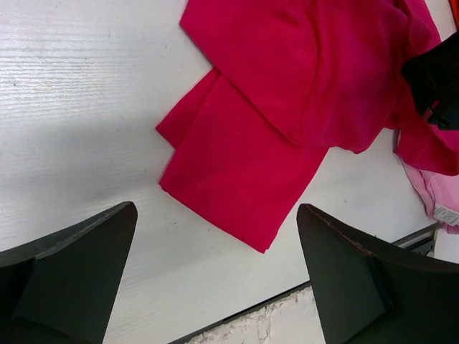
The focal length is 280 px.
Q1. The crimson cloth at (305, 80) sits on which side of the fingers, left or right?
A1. The crimson cloth at (305, 80)? right.

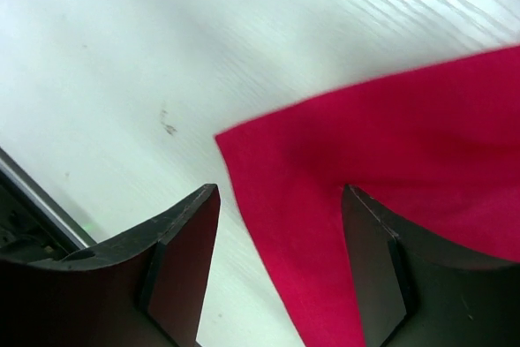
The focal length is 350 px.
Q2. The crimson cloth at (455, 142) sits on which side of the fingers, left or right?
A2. The crimson cloth at (455, 142)? right.

